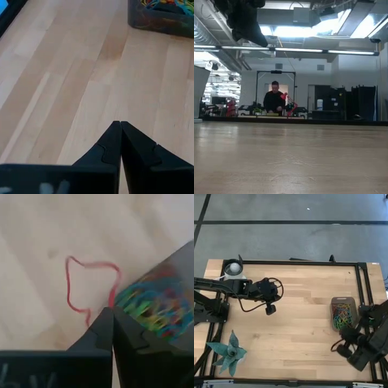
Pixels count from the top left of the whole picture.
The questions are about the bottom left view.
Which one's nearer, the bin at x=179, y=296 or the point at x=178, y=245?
the bin at x=179, y=296
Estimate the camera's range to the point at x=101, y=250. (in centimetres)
30.9 cm
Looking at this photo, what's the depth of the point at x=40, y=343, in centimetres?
26.3 cm
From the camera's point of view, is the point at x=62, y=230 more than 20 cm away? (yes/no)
yes
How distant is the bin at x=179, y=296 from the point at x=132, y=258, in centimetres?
10.3 cm
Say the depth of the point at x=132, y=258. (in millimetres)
320 mm
